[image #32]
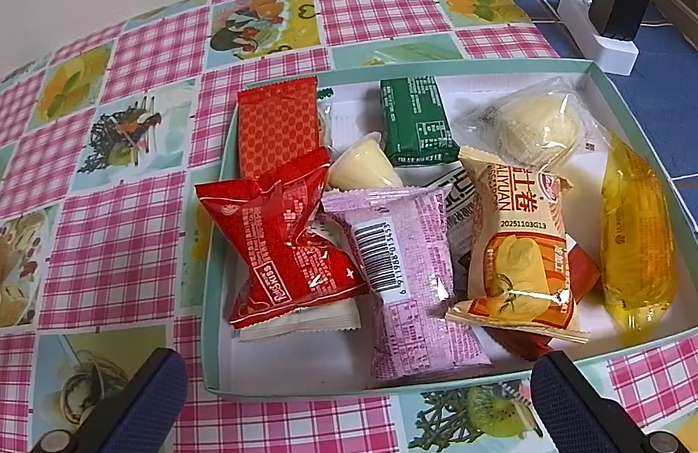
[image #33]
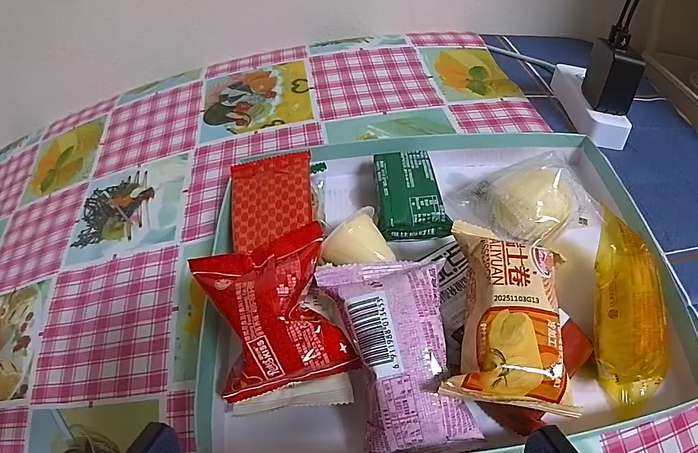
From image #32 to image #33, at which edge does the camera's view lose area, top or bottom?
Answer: bottom
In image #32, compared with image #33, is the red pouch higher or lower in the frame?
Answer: higher
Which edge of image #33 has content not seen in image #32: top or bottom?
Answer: top
